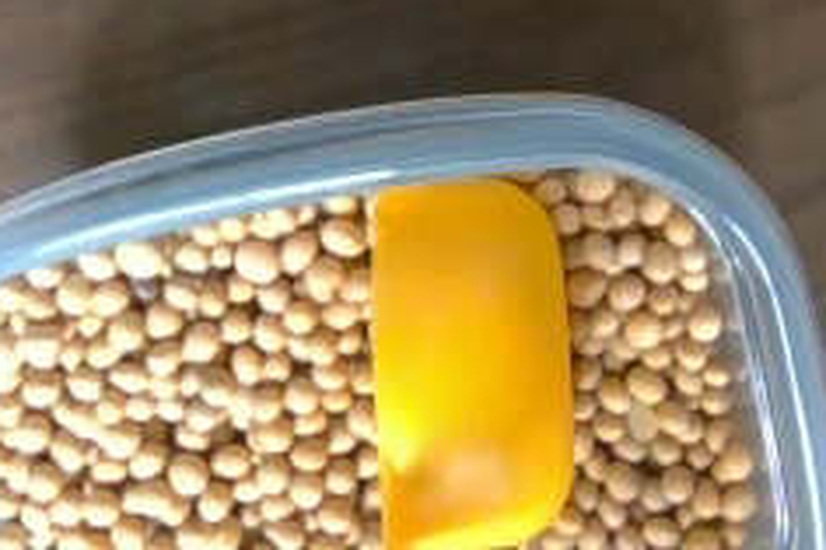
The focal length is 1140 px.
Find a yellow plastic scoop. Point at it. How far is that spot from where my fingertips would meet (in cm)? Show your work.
Where the fingertips would meet: pixel (449, 527), depth ≈ 9.5 cm
Yellow plastic scoop: pixel (467, 275), depth ≈ 18.6 cm
Ahead = object depth - fingertip depth = 18.6 - 9.5 = 9.1 cm
Right of the fingertips ≈ 0.3 cm
Down from the fingertips ≈ -0.8 cm
Total distance = √(ahead² + right² + down²) = √(9.1² + 0.3² + (-0.8)²) = 9.1 cm
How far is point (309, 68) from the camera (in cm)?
25.1
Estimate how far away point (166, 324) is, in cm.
19.9
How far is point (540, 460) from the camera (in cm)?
18.3
